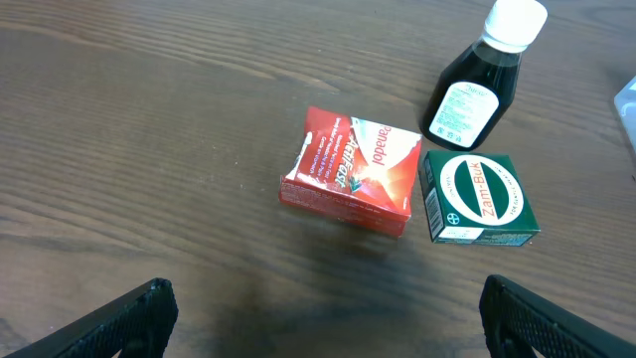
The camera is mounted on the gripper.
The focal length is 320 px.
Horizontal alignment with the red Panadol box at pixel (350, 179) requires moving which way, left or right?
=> right
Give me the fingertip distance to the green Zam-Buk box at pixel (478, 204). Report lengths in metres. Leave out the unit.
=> 0.157
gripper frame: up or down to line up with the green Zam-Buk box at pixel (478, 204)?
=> down
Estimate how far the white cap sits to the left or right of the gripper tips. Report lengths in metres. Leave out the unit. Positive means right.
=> 0.116
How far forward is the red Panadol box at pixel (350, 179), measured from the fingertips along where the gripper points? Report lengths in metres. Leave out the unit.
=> 0.115
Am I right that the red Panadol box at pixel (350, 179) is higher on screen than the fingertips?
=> yes
